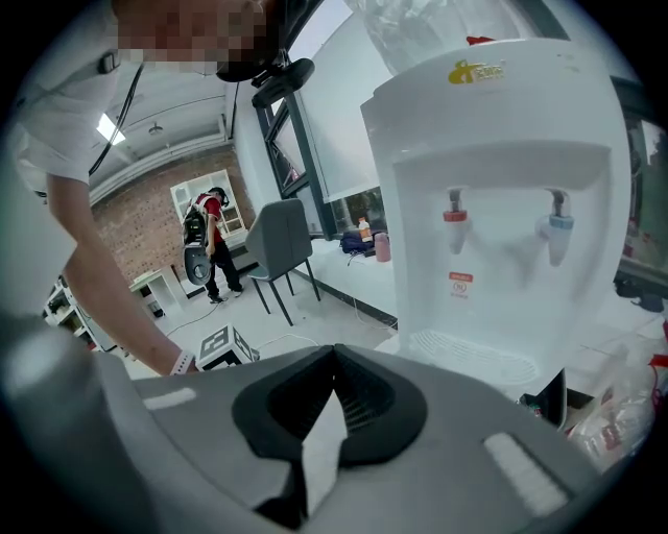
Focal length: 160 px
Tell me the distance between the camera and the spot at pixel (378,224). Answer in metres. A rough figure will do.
Depth: 1.1 m.
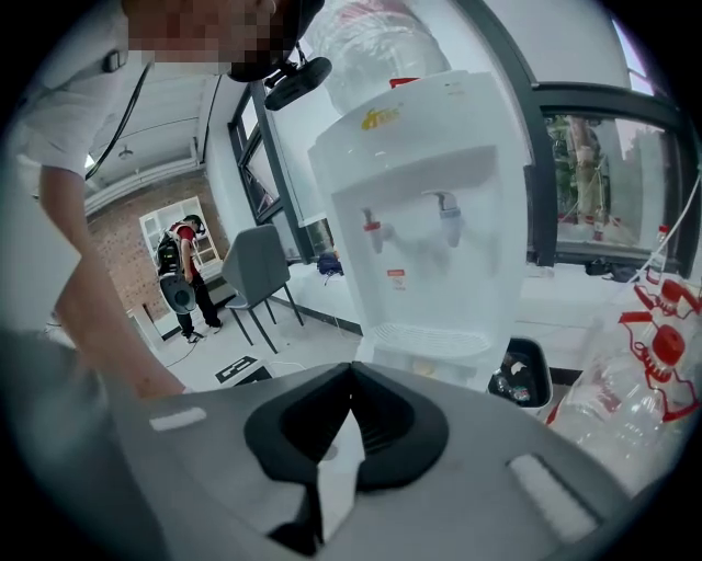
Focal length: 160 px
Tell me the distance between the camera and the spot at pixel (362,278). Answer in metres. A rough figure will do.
Depth: 0.3 m.
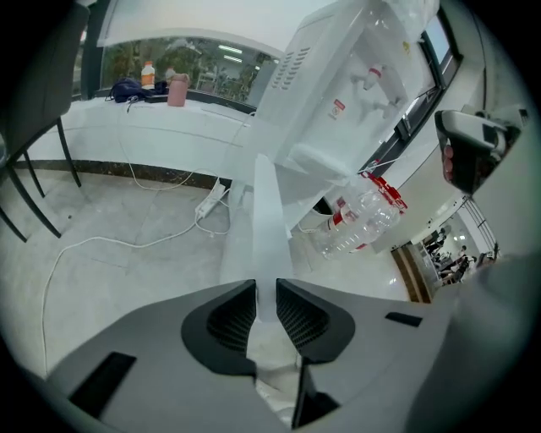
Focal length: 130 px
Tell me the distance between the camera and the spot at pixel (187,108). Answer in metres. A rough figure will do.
Depth: 0.4 m.
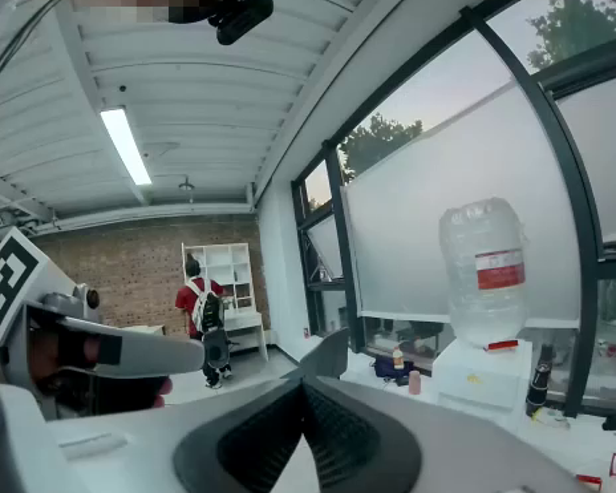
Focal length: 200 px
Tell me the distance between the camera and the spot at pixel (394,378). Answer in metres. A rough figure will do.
Depth: 1.1 m.
